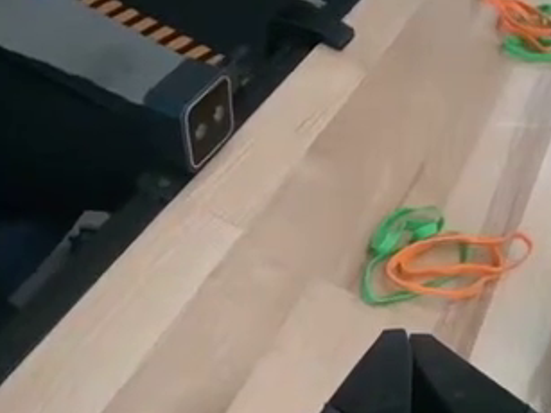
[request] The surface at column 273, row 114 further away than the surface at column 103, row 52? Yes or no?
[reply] no
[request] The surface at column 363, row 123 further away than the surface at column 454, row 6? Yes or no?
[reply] no
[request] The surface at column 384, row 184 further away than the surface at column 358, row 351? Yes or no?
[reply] yes
